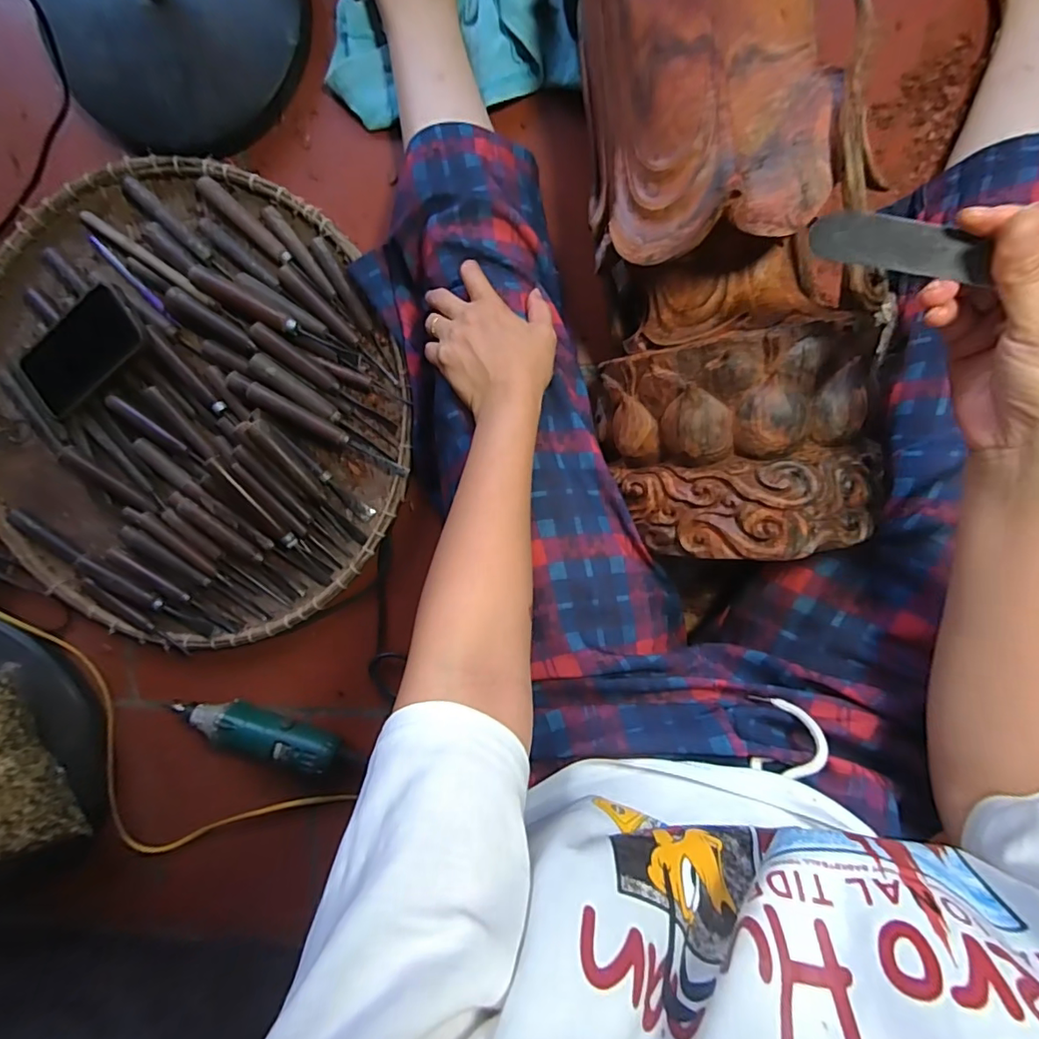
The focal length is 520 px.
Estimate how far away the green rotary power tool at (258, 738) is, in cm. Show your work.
Edges: (171, 703), (344, 761)
True size across the line of sight ≈ 22.0 cm
Size in the image = √((344 − 171)² + (761 − 703)²) = 182 px
Distance = focal length × true size / size in the image = 520 × 22.0 / 182 = 62.9 cm
